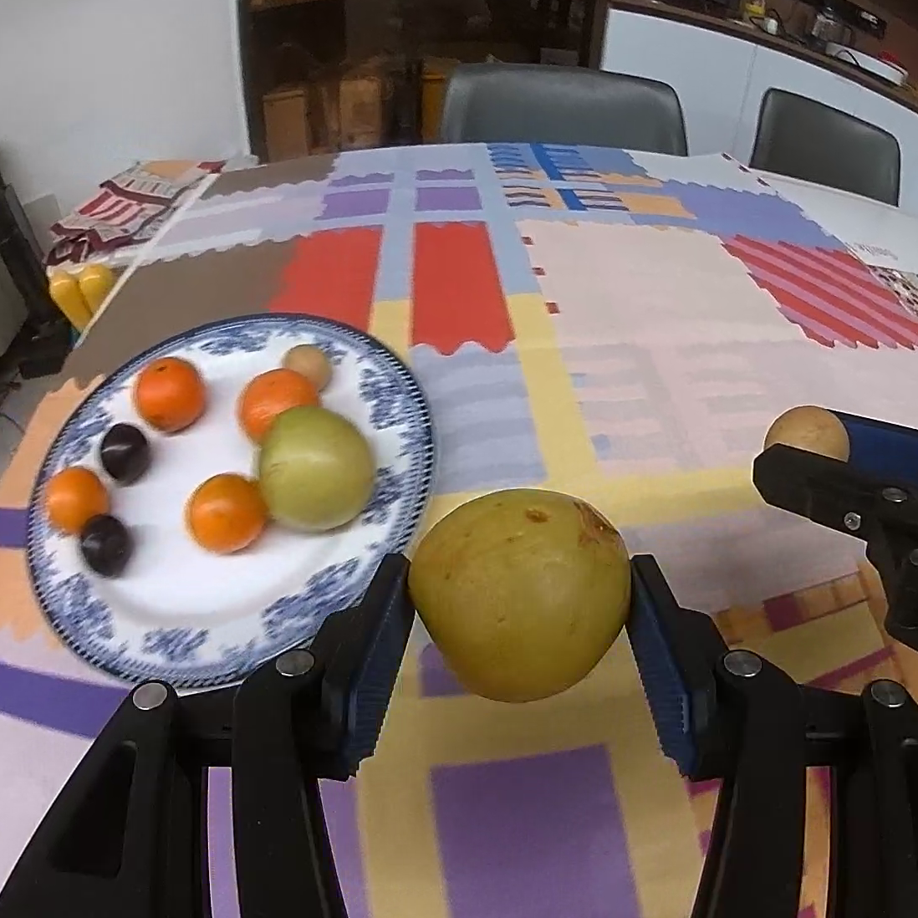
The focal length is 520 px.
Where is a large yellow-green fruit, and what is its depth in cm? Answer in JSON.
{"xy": [521, 582], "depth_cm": 9.0}
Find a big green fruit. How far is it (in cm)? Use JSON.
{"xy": [316, 465], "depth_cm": 17.4}
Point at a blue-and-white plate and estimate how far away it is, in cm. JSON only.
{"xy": [191, 616], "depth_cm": 16.3}
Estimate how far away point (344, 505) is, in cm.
18.4
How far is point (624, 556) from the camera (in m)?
0.106
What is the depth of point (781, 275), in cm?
40.2
